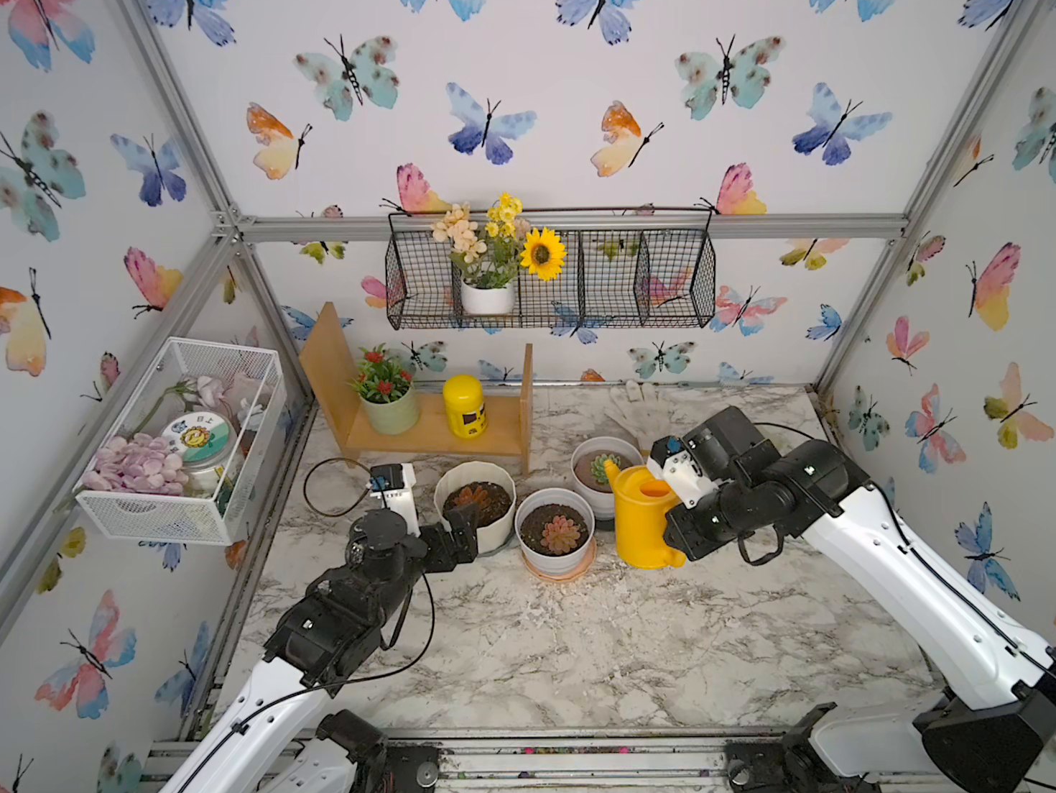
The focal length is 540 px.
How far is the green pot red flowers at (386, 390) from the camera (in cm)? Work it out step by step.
Edges: (359, 402), (412, 378)
Real size ≈ 10.4 cm
Size in the image = √((412 − 359)² + (402 − 378)²) = 58 px
Depth = focal length × real size ÷ size in the image = 540 × 10.4 ÷ 58 = 96.8 cm
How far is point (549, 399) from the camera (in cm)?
121.5
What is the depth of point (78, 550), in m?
0.676
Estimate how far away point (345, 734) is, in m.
0.659
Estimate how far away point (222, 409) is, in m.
0.778
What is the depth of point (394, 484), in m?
0.631
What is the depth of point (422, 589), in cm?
92.8
